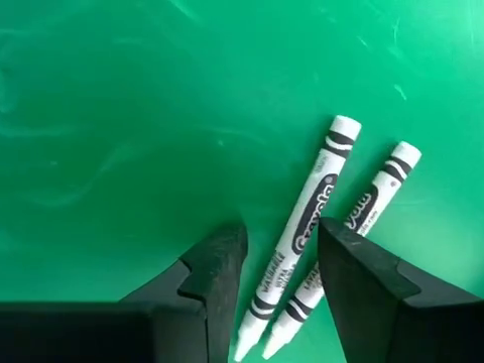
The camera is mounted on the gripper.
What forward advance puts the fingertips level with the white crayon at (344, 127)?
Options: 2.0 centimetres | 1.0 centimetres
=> 1.0 centimetres
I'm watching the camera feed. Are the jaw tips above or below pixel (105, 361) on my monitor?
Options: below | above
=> above
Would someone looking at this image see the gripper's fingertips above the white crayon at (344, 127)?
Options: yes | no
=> no
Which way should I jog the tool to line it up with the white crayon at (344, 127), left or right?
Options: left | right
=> right
